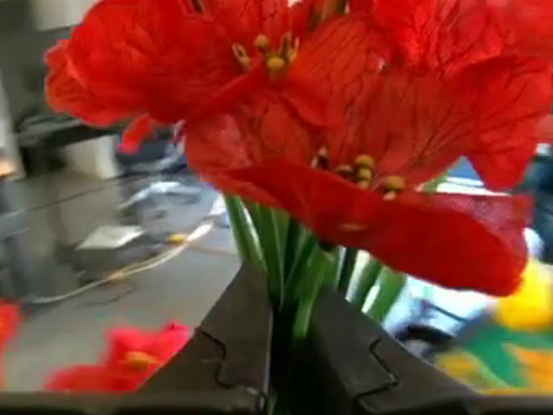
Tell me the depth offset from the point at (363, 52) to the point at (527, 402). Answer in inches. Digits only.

-2.2

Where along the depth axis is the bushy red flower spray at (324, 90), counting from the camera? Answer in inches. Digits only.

3.6

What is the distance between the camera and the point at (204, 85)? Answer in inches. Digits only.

3.7

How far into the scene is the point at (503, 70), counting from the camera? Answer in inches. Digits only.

3.8

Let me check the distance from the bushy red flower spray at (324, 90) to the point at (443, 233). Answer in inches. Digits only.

1.2

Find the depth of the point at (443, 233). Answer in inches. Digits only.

3.4

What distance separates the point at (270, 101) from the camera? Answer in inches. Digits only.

3.6

